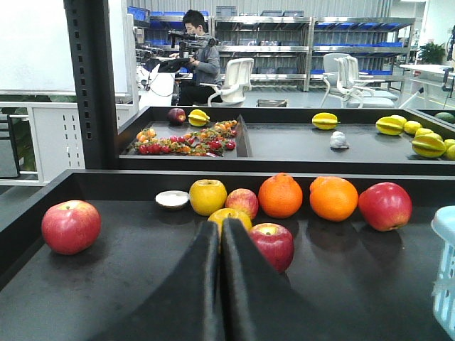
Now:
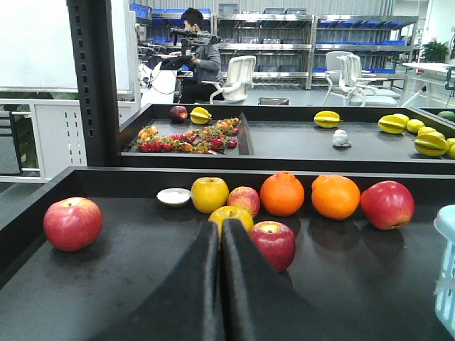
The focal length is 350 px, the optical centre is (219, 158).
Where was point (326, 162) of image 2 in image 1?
[324, 163]
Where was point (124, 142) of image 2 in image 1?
[122, 145]
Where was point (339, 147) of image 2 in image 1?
[337, 149]
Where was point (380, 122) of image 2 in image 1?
[378, 124]
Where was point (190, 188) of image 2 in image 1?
[188, 190]
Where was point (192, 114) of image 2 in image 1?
[190, 116]
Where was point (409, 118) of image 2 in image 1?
[407, 120]
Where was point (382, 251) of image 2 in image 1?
[381, 253]
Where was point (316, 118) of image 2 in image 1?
[313, 120]
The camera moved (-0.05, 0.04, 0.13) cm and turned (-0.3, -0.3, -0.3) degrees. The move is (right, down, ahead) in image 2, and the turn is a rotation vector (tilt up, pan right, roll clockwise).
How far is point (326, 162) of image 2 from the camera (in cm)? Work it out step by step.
Same point in image 1: (324, 163)
Lens distortion: small
Without the rotation = (324, 163) rotated by (0.3, 0.3, 0.3) degrees = (326, 162)
Disparity in x = 326 - 326 = 0 px, too small to triangulate
Depth ≈ 91.7 cm
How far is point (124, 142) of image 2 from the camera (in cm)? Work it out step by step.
Same point in image 1: (122, 145)
Lens distortion: small
Without the rotation = (122, 145) rotated by (0.3, 0.3, 0.3) degrees = (124, 143)
Disparity in y = 143 - 142 = 1 px, too small to triangulate
Depth ≈ 116.8 cm
